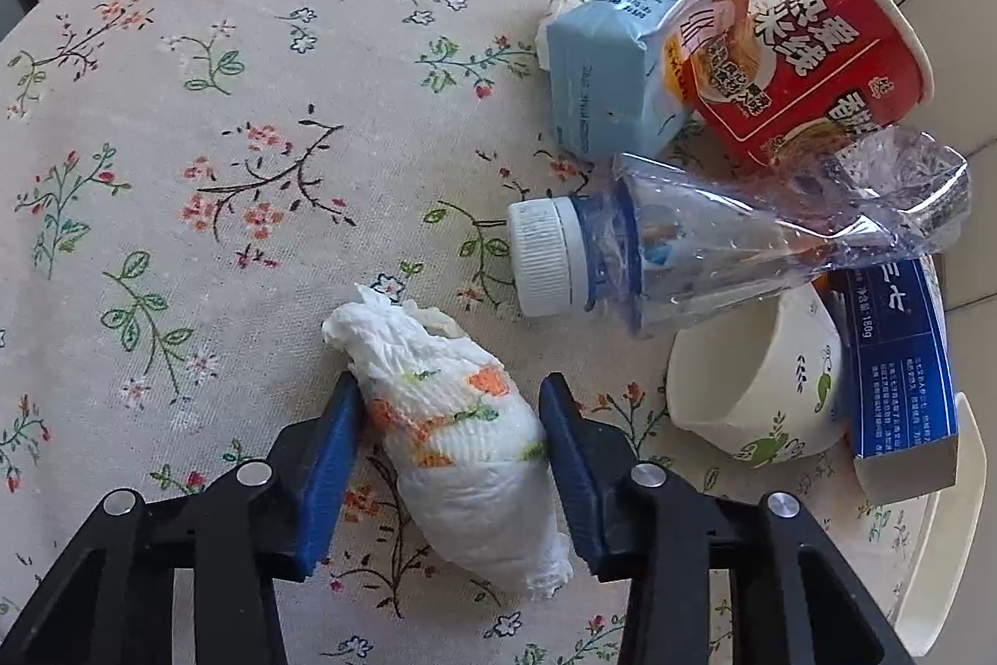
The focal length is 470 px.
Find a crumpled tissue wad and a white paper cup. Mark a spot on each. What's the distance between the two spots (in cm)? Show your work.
Crumpled tissue wad: at (467, 447), depth ≈ 9.8 cm
White paper cup: at (759, 383), depth ≈ 10.8 cm
Gap in the image plane ≈ 8.2 cm
Depth gap = 10.8 - 9.8 = 1.0 cm
Total distance = √(gap in the image plane² + depth gap²) = √(8.2² + 1.0²) = 8.3 cm
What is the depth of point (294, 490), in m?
0.074
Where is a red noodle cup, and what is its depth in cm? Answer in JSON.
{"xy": [804, 71], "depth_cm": 10.9}
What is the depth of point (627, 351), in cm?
14.4
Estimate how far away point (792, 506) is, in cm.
6.0
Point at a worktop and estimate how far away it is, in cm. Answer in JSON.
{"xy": [150, 94], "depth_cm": 13.0}
